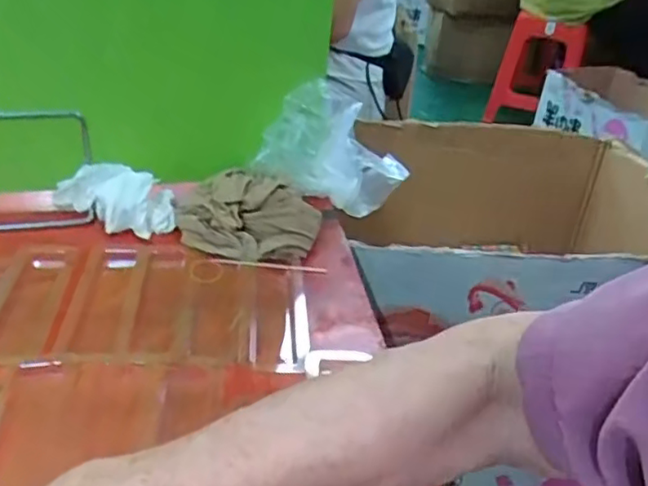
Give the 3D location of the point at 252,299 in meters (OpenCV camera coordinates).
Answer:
(-0.054, 0.043, 0.480)

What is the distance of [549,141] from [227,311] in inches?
27.42

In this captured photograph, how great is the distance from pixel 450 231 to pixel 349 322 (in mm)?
826

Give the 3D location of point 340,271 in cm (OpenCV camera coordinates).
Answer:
(1.4, 2.4, 52.6)

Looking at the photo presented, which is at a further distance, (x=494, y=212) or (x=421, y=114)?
(x=421, y=114)

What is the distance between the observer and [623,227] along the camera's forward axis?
3.152ft

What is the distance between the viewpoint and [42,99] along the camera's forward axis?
2.451 ft

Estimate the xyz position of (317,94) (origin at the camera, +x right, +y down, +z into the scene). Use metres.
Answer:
(-0.006, -0.134, 0.572)

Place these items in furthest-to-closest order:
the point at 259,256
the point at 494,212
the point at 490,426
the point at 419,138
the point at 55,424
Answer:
the point at 494,212, the point at 419,138, the point at 259,256, the point at 55,424, the point at 490,426

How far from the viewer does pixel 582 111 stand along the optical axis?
2073 mm

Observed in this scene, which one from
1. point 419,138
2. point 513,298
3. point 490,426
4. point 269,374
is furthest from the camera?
point 419,138

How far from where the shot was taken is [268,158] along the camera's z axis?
58.1 centimetres

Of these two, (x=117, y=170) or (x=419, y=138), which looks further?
(x=419, y=138)

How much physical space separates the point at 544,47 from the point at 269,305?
6.620ft

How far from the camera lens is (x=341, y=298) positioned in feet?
1.619

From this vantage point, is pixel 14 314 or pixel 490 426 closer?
pixel 490 426

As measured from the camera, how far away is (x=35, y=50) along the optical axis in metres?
0.699

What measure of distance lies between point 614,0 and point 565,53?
0.227m

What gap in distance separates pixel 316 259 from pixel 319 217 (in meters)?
0.047

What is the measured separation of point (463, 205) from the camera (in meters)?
1.191

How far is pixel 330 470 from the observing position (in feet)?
0.881

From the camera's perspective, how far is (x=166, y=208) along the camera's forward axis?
1.837 ft

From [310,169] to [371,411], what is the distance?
1.125ft
